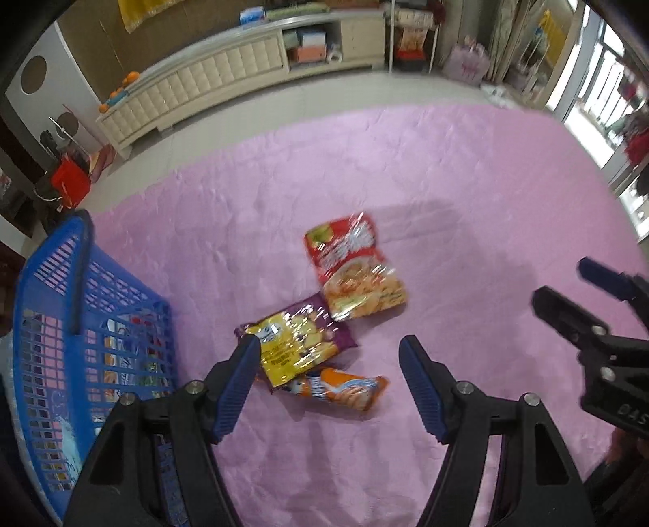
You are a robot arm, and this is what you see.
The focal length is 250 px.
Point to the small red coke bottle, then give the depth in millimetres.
small red coke bottle not found
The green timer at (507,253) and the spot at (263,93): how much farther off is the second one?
no green timer in this image
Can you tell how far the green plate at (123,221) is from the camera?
not in this picture
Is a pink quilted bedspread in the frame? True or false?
true
